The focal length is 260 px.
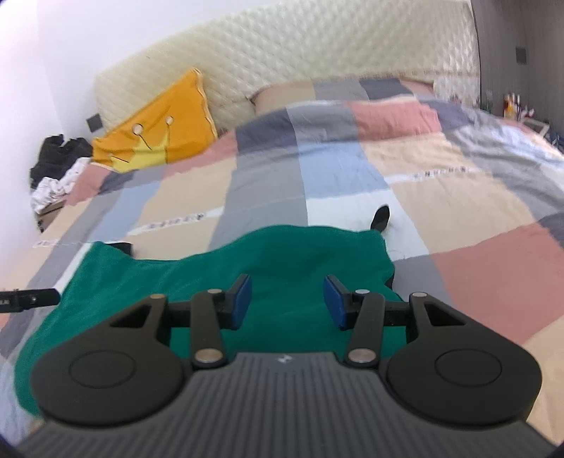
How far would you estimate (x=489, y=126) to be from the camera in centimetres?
57.5

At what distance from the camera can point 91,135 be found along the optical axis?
113.0cm

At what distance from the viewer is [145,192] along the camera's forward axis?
0.662 meters

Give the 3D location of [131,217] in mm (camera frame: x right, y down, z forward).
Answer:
(-386, 2, 563)

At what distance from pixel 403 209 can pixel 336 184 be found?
0.480 feet

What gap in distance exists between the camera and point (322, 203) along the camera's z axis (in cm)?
45.3

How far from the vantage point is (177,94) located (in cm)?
83.4

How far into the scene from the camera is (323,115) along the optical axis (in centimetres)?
65.4

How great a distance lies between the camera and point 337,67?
2.820ft

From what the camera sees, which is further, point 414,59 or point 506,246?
point 414,59

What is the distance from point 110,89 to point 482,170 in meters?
1.429

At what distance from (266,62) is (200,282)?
0.888 m

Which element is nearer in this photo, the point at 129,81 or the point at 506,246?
the point at 506,246

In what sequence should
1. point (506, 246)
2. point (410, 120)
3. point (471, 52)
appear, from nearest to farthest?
point (506, 246), point (410, 120), point (471, 52)

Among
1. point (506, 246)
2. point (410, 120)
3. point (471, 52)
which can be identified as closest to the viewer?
point (506, 246)

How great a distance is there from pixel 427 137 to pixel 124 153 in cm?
105.3

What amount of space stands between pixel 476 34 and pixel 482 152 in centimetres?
76.1

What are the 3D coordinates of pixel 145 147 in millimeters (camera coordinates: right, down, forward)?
(-531, -259, 847)

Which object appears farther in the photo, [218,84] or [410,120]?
[218,84]

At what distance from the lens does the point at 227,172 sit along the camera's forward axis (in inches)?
24.55

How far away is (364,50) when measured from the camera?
2.669ft

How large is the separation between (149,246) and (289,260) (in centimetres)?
31.3

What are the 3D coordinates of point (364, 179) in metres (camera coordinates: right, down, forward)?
(0.155, -0.076, 0.505)
